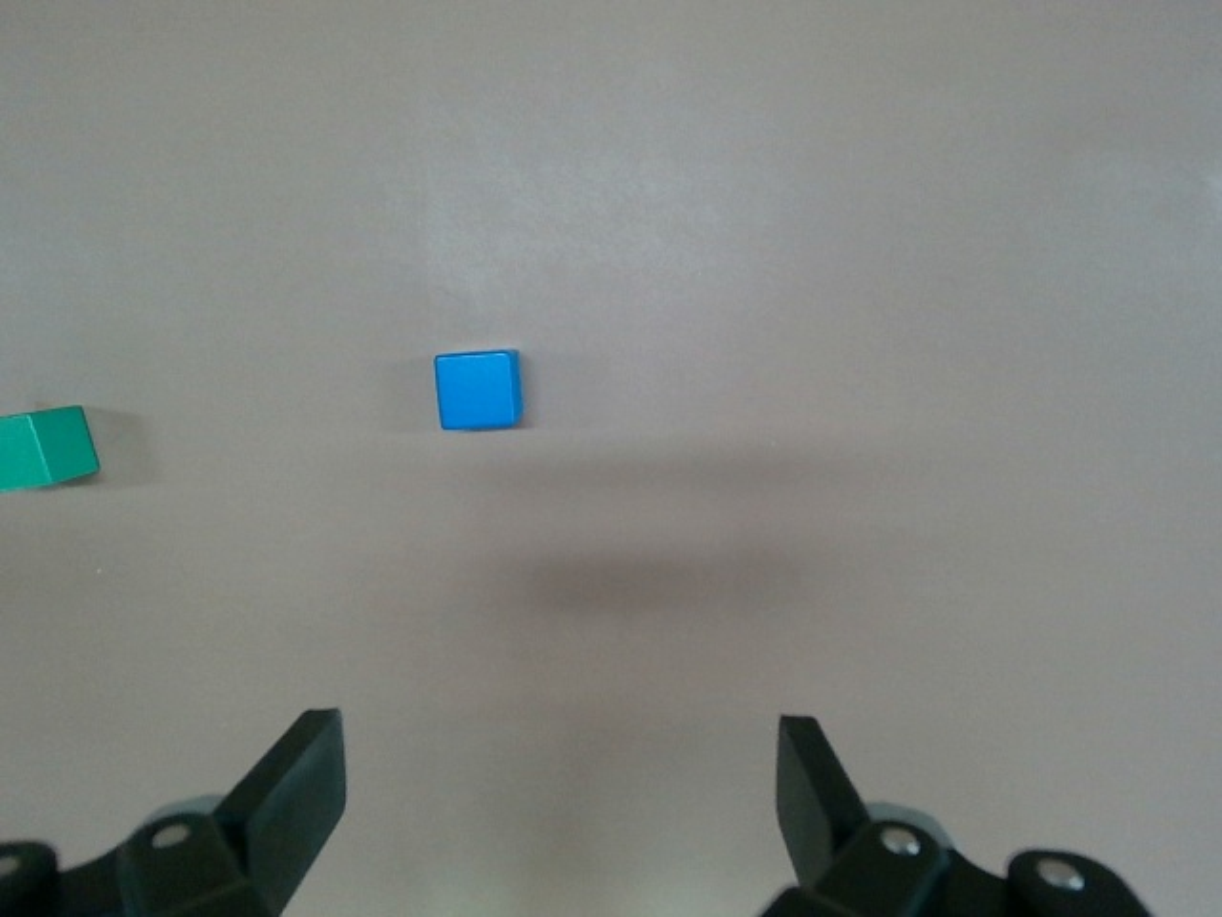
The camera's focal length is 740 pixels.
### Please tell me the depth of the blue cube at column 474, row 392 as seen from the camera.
Roughly 48.5 centimetres

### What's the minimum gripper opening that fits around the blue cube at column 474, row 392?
Roughly 5.7 centimetres

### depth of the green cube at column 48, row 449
Roughly 49.8 centimetres

